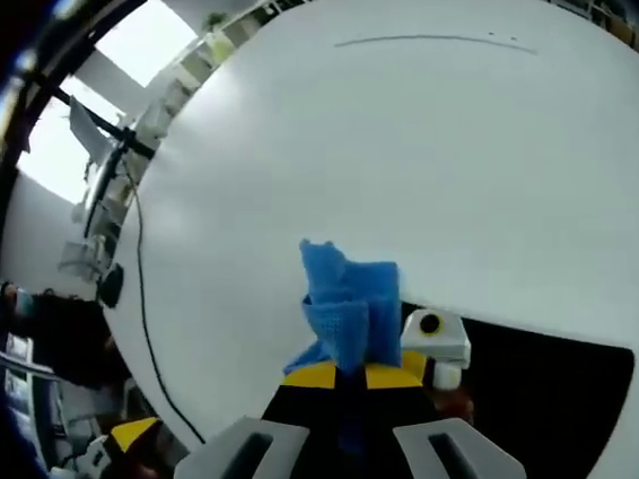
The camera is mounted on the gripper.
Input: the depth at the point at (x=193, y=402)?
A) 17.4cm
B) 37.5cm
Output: A
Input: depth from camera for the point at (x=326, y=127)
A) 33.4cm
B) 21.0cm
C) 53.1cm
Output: B
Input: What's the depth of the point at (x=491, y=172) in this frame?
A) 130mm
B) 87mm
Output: A
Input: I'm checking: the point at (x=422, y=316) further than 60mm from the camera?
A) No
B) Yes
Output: B
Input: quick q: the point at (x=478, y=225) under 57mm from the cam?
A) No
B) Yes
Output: A
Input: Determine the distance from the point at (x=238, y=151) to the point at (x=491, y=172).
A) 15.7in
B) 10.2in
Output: B
